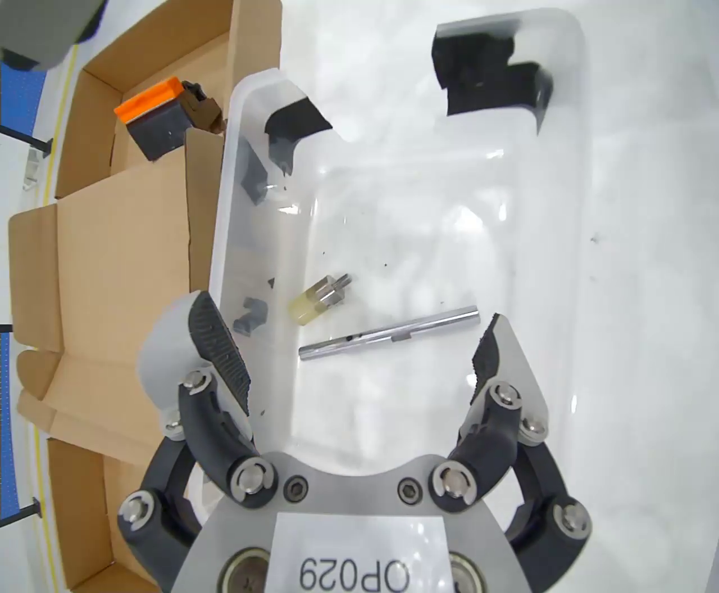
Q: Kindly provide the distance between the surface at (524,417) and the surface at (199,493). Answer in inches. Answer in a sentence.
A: The estimated distance from the surface at (199,493) to the surface at (524,417) is 7.6 in.
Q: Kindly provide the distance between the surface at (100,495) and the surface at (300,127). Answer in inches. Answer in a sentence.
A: The estimated distance from the surface at (300,127) to the surface at (100,495) is 20.8 in.
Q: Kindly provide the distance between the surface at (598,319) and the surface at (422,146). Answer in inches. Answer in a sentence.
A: The estimated distance from the surface at (422,146) to the surface at (598,319) is 7.3 in.
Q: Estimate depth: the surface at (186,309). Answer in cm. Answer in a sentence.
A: The z-distance from the camera to the surface at (186,309) is 9.6 cm.
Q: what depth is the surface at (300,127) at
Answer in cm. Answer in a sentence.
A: The surface at (300,127) is at a depth of 20.4 cm.
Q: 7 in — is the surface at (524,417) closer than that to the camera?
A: Yes
